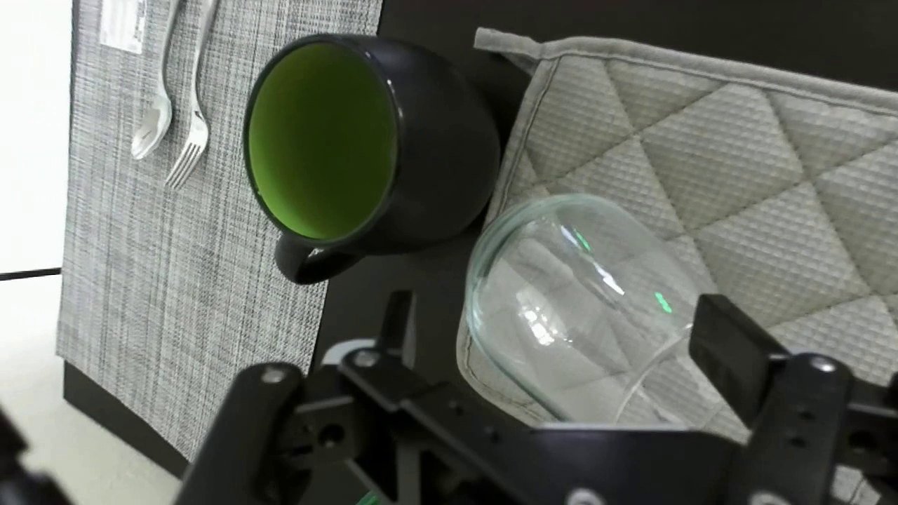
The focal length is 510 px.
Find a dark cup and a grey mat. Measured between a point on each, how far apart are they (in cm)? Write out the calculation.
Dark cup: pixel (441, 146), depth: about 21.4 cm
Grey mat: pixel (737, 155), depth: about 23.2 cm
Gap in the image plane: about 13.3 cm
Depth gap = 23.2 - 21.4 = 1.8 cm
Distance = sqrt(gap in the image plane^2 + depth gap^2) = sqrt(13.3^2 + 1.8^2) = 13.4 cm
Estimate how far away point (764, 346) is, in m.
0.13
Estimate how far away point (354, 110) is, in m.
0.26
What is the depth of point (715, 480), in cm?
8.4
